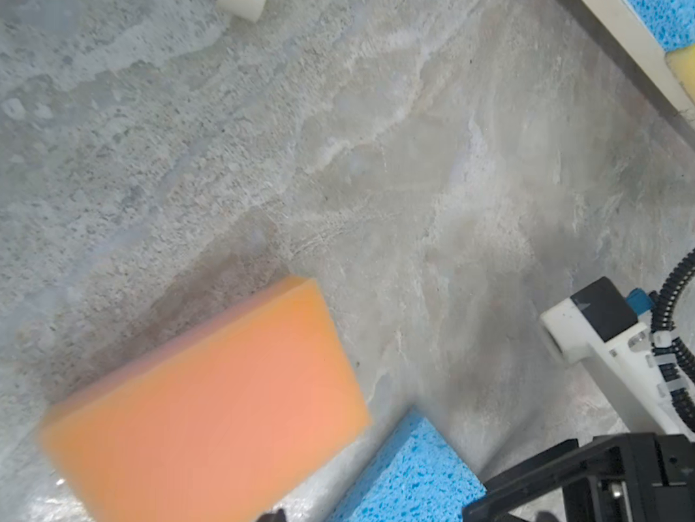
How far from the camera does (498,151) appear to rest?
0.262 m

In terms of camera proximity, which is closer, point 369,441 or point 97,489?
point 97,489

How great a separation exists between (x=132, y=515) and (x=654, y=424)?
0.244 metres

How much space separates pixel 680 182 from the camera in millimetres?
363

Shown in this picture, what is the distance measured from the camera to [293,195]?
207 mm

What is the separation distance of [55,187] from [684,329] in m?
0.488

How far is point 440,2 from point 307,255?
0.482 feet

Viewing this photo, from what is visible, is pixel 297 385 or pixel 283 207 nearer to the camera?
pixel 297 385

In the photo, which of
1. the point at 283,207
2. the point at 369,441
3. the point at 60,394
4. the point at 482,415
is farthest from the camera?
the point at 482,415

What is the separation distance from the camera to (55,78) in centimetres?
16.9

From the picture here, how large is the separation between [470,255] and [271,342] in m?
0.136

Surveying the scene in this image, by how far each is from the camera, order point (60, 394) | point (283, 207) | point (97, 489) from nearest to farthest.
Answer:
point (97, 489)
point (60, 394)
point (283, 207)

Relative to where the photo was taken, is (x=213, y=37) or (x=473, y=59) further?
(x=473, y=59)

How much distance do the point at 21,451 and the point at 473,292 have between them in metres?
0.216

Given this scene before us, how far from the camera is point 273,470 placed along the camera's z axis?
178 millimetres

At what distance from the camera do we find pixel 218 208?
0.635ft

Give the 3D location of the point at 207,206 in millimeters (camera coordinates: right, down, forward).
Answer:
(-56, -20, 192)

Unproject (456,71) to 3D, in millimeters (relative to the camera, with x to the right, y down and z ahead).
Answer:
(62, -99, 245)

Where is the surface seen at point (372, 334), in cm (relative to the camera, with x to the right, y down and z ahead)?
(1.5, 3.7, 23.0)

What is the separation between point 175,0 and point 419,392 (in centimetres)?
20.5

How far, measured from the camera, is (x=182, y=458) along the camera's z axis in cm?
16.2

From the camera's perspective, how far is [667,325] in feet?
0.727

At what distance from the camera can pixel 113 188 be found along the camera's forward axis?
17.8 centimetres
